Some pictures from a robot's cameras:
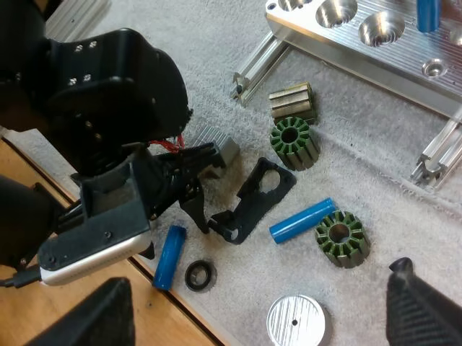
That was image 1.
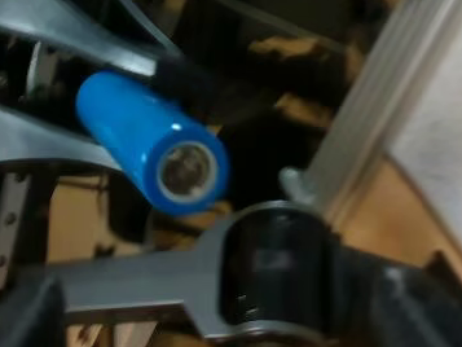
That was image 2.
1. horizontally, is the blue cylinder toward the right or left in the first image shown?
right
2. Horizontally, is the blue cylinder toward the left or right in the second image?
left
